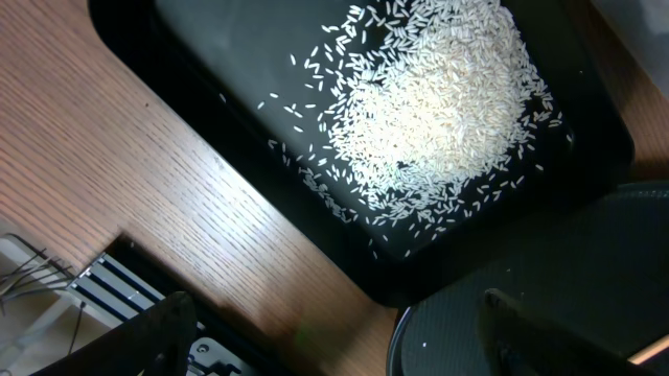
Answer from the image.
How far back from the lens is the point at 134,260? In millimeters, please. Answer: 279 mm.
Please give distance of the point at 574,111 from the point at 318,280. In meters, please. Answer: 0.226 m.
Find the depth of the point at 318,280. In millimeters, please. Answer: 295 mm.
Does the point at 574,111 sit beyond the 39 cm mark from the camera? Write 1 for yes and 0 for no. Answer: 0
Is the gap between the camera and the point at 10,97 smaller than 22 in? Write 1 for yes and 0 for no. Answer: 1
